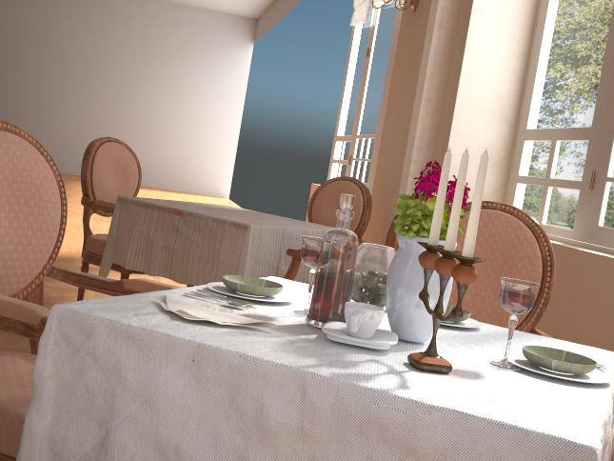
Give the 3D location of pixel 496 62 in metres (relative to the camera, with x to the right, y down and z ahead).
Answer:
(0.97, -0.86, 4.29)

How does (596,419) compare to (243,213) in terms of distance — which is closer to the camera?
(596,419)

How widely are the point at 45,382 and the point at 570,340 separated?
244cm

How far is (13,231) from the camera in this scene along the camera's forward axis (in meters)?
1.81

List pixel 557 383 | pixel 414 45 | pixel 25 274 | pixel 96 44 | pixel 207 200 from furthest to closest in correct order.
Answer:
1. pixel 96 44
2. pixel 207 200
3. pixel 414 45
4. pixel 25 274
5. pixel 557 383

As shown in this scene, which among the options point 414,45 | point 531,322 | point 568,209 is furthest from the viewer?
point 414,45

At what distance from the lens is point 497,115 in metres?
4.32

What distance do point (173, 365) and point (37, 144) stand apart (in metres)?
0.93

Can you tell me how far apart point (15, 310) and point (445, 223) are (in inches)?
29.4

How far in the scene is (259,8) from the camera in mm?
17058

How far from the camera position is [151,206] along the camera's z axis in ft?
12.1

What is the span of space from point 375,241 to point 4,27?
15.0m

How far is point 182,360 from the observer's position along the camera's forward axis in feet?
3.82

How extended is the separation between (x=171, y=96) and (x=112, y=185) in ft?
46.8

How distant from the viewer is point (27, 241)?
1841 millimetres

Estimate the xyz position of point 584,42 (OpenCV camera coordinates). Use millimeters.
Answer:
(1256, -852, 3789)

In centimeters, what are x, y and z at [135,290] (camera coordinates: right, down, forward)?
(-39, 14, 193)

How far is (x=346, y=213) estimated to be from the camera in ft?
4.54

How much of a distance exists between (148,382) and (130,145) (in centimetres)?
1754

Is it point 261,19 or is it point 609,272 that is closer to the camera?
point 609,272

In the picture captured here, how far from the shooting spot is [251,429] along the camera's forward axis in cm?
112

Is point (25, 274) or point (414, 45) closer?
point (25, 274)

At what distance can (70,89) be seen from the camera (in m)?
17.9
